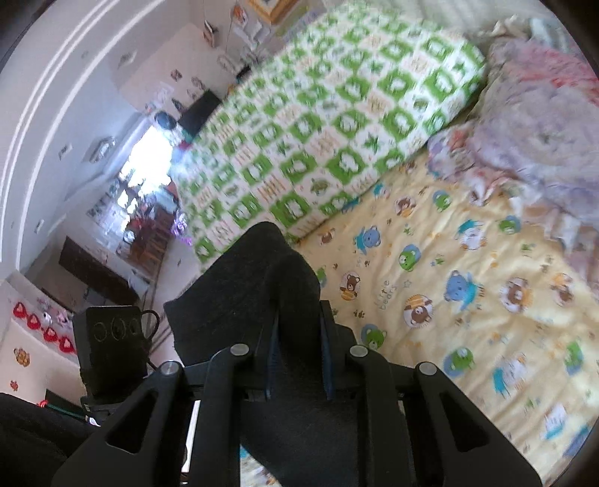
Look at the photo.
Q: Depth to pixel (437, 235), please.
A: The camera is 0.206 meters from pixel (437, 235).
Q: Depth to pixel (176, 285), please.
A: The camera is 2.823 meters from pixel (176, 285).
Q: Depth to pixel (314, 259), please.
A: The camera is 0.302 meters from pixel (314, 259).
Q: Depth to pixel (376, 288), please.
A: The camera is 0.225 meters from pixel (376, 288).
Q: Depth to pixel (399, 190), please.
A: The camera is 0.270 meters from pixel (399, 190).
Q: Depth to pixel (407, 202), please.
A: The camera is 0.250 meters from pixel (407, 202).
